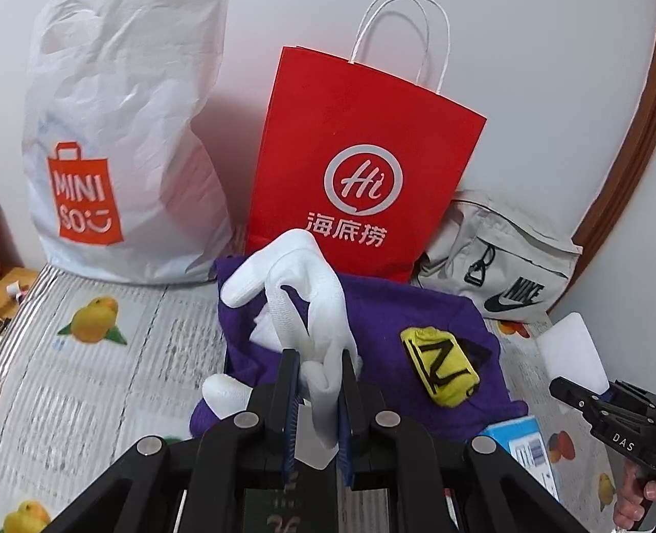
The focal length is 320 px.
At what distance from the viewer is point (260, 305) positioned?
0.348 meters

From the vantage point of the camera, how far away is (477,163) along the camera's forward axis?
0.459 meters

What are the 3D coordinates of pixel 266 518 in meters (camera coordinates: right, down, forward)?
(-0.037, 0.157, 0.147)

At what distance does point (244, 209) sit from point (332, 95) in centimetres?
22.0

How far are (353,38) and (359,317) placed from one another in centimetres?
36.1

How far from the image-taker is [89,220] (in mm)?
224

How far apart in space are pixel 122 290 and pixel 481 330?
46.2 cm

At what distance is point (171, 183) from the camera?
23.4cm

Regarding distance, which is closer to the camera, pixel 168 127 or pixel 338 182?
pixel 168 127

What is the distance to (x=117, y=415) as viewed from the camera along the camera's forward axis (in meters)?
0.209

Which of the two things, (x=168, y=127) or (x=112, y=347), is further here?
(x=112, y=347)

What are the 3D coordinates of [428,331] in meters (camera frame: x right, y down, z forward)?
(0.126, 0.080, 0.372)

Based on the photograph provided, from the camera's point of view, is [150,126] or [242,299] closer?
[242,299]

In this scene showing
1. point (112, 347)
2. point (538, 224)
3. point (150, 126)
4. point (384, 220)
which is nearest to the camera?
point (150, 126)

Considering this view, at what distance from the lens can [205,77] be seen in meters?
0.208

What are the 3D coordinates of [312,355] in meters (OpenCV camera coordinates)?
(-0.005, 0.032, 0.109)

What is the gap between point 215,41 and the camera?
0.195 meters

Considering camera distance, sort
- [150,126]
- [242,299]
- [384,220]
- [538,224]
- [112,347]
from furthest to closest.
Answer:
[538,224] > [384,220] > [112,347] > [150,126] > [242,299]

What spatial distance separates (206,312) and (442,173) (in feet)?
1.002

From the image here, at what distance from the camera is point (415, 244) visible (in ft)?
1.275

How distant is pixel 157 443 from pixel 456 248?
17.15 inches

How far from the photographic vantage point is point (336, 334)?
11.5 cm

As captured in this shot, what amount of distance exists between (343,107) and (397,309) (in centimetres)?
26.4
